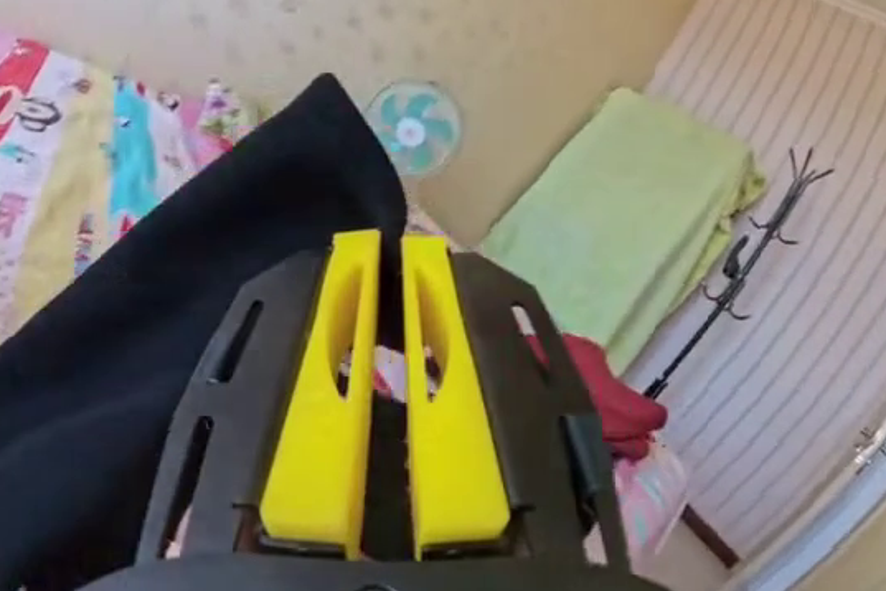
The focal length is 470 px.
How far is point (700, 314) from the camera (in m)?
2.43
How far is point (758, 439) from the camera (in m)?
2.18
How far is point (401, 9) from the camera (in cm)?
183.5
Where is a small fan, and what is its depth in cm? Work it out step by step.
Position in the image: (416, 124)
Edge pixels: (393, 82), (443, 164)
Span in pixels = sqrt((443 - 393)^2 + (164 - 82)^2) = 96 px
Actual span ≈ 39.2 cm
Depth = focal length * actual span / span in pixels = 470 * 39.2 / 96 = 191.9 cm
